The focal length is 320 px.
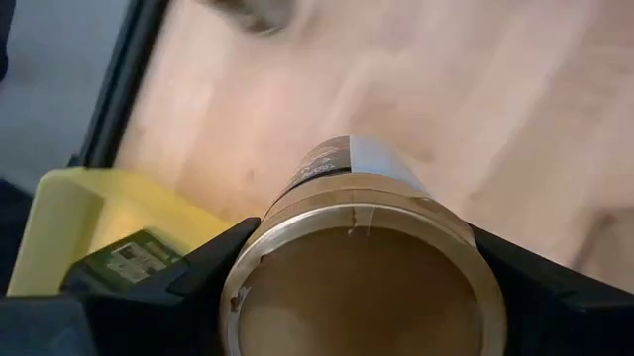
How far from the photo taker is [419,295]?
0.065m

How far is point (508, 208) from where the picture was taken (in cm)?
26.3

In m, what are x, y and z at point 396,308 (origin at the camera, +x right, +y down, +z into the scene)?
(0.016, 0.026, 0.065)

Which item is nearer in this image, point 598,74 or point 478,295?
point 478,295

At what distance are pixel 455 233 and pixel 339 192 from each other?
0.025m

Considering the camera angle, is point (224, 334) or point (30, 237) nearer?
point (224, 334)

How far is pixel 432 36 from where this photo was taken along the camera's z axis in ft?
0.808

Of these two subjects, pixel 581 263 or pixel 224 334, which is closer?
pixel 224 334

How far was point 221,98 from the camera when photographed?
27.7 centimetres

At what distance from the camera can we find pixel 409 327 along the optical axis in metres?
0.066

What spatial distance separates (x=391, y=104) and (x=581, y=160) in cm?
15.5

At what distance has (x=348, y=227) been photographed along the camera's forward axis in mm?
63

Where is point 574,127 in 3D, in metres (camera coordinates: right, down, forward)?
(0.196, -0.042, 0.245)

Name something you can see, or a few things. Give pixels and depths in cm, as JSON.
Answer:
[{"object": "tan-rimmed spice cylinder", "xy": [362, 267], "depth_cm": 6.4}]

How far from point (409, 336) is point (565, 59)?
10.52 inches

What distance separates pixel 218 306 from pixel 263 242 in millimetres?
21

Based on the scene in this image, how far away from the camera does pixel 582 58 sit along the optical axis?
9.27 inches

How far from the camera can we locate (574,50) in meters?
0.235
